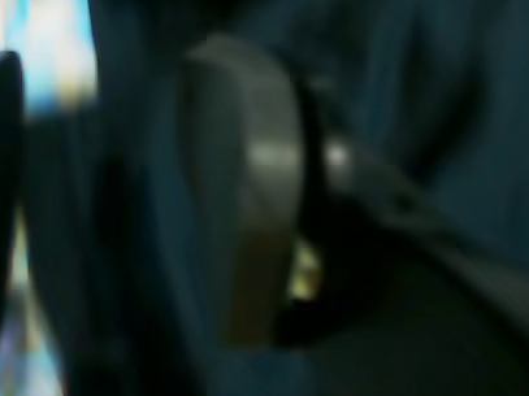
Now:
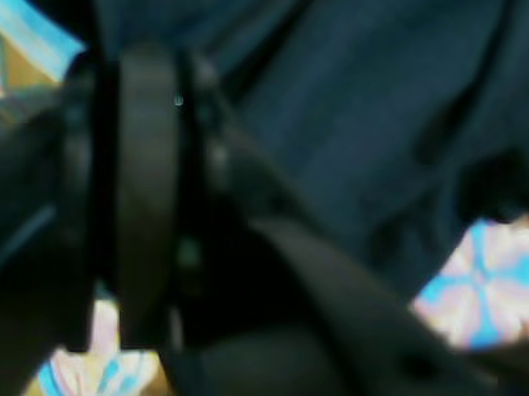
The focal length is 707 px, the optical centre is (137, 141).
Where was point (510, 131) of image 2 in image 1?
hidden
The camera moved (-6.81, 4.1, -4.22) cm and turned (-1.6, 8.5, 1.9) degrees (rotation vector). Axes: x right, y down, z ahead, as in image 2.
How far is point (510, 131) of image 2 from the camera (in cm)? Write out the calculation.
Match in image 1: hidden, so can't triangulate
Depth ≈ 23.1 cm
